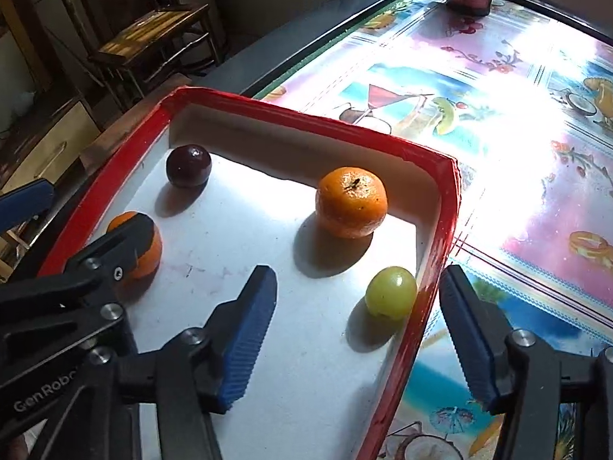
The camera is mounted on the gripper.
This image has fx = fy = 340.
Operator: Which side edge of the image is the dark plum close to, left or right?
Robot: Left.
Operator: To make the dark plum's bounding box enclose the grape at 390,292 as well, do you extend it on the left or right side?
Robot: Right.
